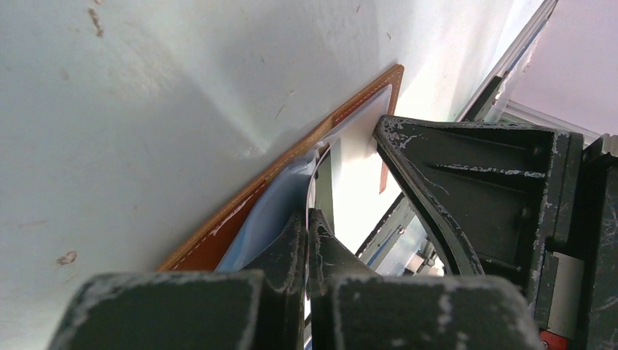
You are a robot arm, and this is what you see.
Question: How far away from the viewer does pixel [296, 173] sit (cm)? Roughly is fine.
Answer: Close to 13 cm.

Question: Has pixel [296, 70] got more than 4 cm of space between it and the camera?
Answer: Yep

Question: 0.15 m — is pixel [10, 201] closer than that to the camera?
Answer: Yep

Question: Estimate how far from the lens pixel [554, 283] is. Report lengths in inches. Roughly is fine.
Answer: Looks like 4 in.

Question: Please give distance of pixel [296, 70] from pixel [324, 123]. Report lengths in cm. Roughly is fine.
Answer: My estimate is 3 cm.

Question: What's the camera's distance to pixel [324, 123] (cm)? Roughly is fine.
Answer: Approximately 14 cm.

